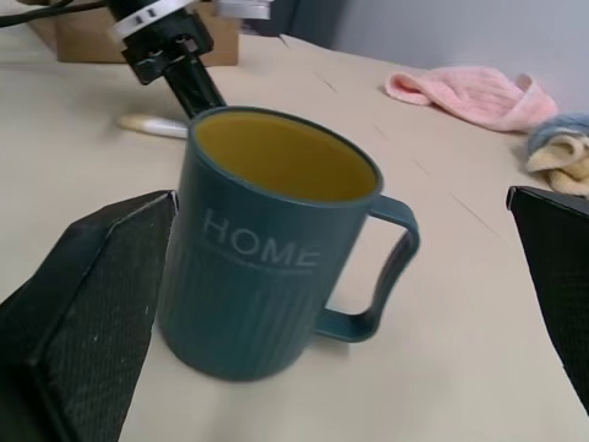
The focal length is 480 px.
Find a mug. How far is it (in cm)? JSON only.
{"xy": [251, 251], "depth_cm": 16.9}
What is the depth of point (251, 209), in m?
0.161
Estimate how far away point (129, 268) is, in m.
0.077
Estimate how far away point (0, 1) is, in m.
0.533
